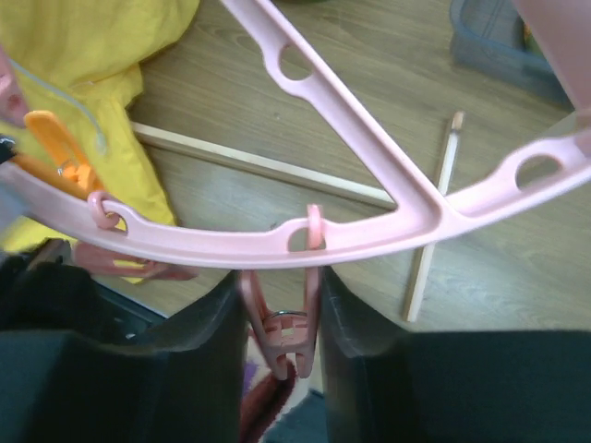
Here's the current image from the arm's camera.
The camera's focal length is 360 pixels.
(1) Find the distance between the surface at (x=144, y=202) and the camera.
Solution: 0.459 meters
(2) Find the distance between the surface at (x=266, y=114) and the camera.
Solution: 0.500 meters
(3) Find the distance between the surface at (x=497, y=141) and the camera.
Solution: 0.474 meters
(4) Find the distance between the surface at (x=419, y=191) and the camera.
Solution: 0.098 meters
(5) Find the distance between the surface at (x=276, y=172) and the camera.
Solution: 0.460 meters
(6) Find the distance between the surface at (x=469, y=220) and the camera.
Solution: 0.094 meters
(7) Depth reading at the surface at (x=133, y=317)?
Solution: 0.462 meters
